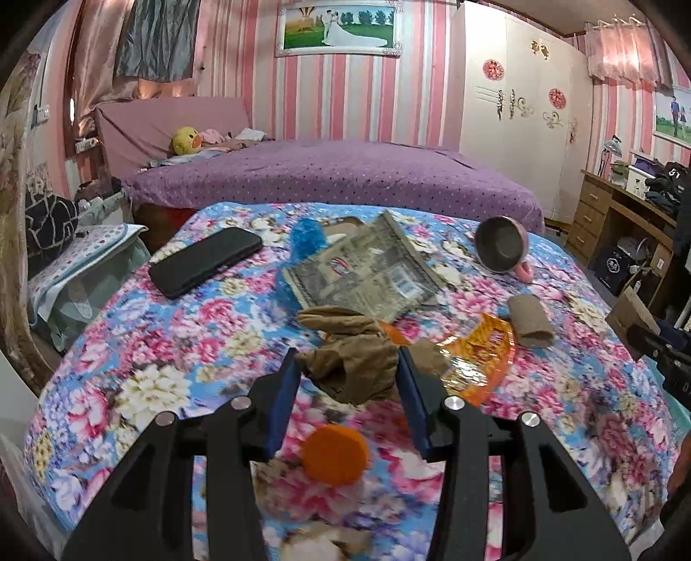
Operator: Camera distance of the black phone at [205, 261] in inches? Number only.
Robot: 12
Operator: Camera distance of the spot at [217, 395] in inches? Number only.
Robot: 7
Operator: Camera distance of the purple bed at [324, 173] in inches? Number only.
Robot: 38
Operator: Camera distance of the blue crumpled bag at [307, 235] in inches? Number only.
Robot: 10
